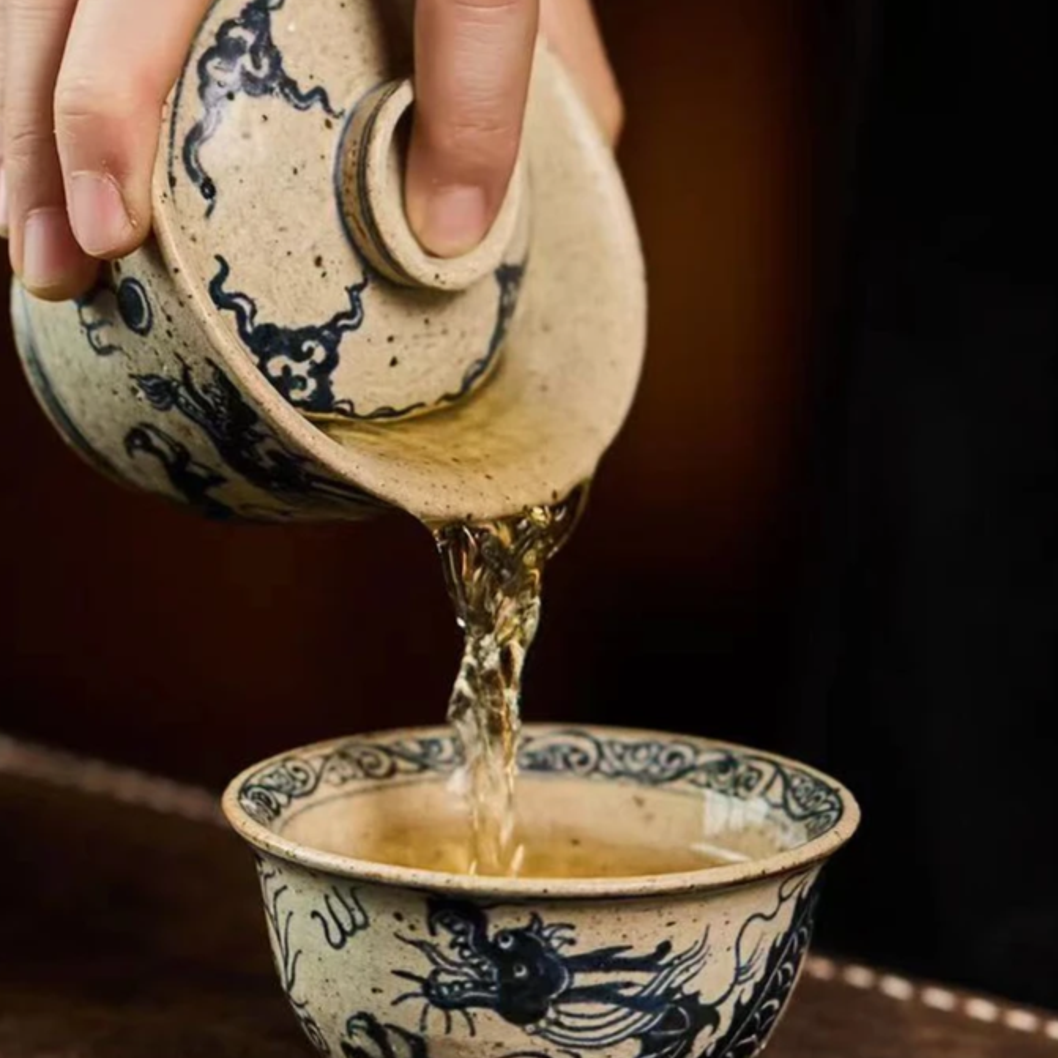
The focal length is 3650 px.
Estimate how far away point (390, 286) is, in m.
0.51
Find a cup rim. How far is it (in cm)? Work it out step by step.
Location: (543, 886)
Endpoints: (226, 819), (849, 834)
Span in pixels = sqrt((849 - 226)^2 + (834 - 819)^2) = 623 px
True span: about 7.9 cm
Depth = focal length * true span / span in pixels = 3650 * 7.9 / 623 = 46.3 cm
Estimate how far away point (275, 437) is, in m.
0.48
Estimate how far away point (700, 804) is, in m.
0.52
